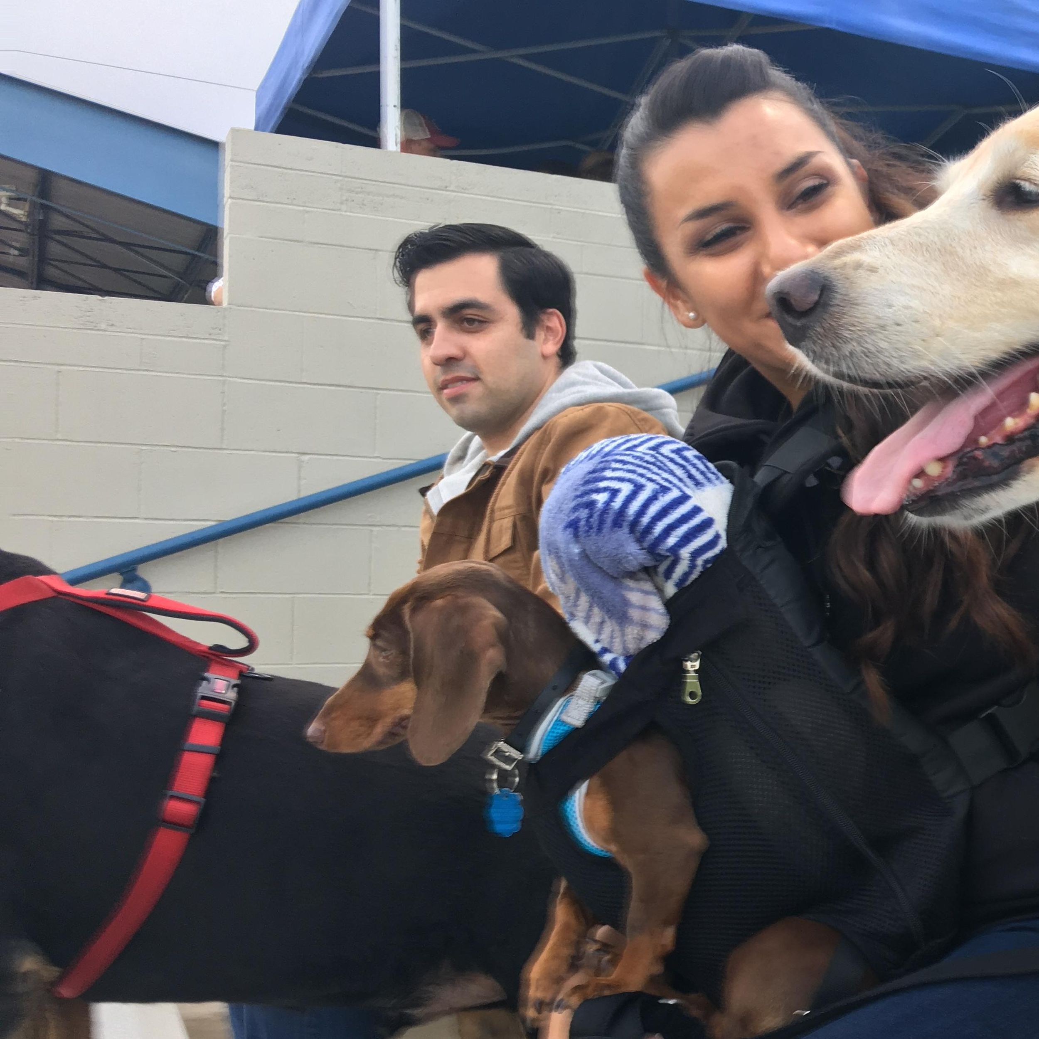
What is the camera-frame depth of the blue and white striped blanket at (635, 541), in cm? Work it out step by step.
Opposite edges: (695, 450), (570, 627)
True size across the line of sight ~ 22.0 cm
Size in the image = sqrt((695 - 570)**2 + (627 - 450)**2) = 217 px
Focal length ~ 970 px
Distance from the camera = focal length * true size / size in the image = 970 * 22.0 / 217 = 98.3 cm
